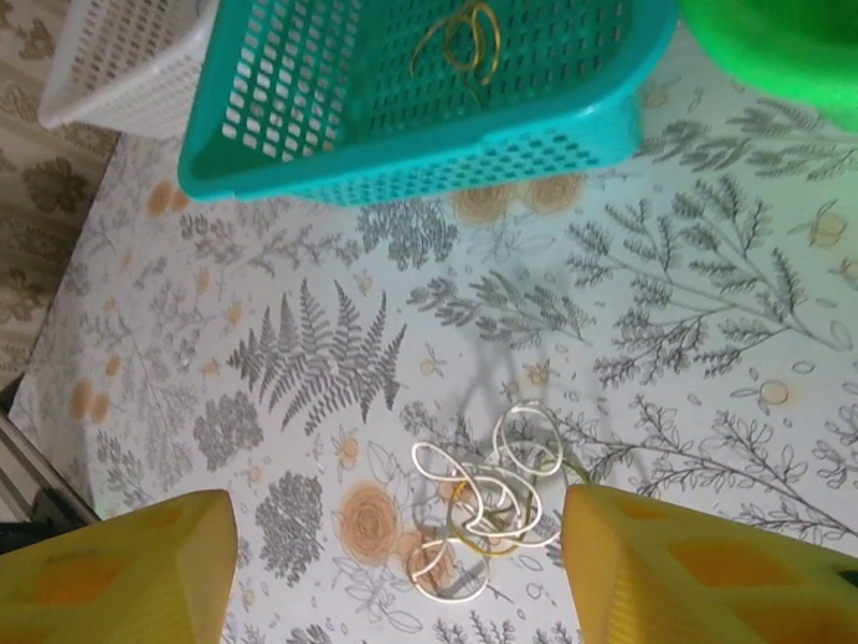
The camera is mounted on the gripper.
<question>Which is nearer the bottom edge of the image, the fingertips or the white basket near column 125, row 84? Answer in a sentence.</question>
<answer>The fingertips are nearer the bottom of the image than the white basket near column 125, row 84.</answer>
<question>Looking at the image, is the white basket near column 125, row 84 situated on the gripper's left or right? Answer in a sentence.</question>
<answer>Compared with the jaws, the white basket near column 125, row 84 is off to the left.</answer>
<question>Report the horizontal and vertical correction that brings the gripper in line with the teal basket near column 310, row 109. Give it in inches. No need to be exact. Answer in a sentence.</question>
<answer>To face the teal basket near column 310, row 109 head-on, the hand should translate 2 inches to the left and 1 inch up.</answer>
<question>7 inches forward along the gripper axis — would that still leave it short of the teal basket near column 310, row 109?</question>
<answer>Yes.</answer>
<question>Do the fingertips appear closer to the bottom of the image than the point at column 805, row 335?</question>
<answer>Yes.</answer>
